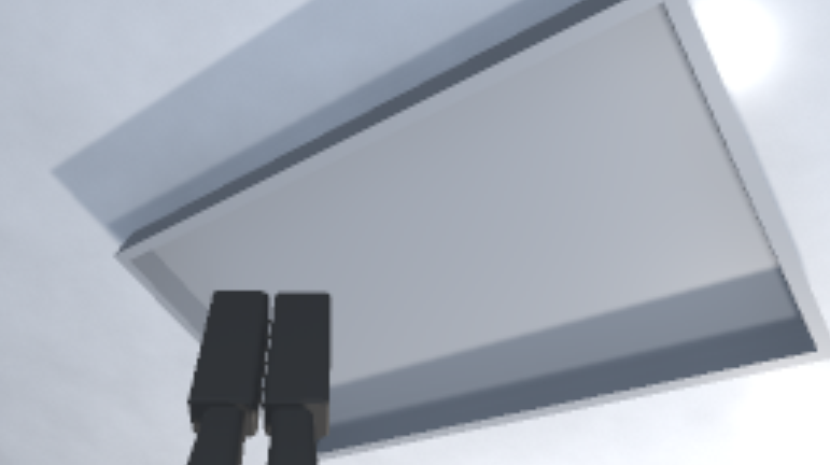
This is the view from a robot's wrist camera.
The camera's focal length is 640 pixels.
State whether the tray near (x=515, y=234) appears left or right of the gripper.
right

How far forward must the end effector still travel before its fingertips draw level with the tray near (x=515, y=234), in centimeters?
approx. 12.7 cm

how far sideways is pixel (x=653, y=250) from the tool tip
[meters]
right 0.136 m

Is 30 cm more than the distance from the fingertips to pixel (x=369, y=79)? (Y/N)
Y

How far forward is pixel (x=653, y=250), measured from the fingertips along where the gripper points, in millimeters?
approx. 115 mm

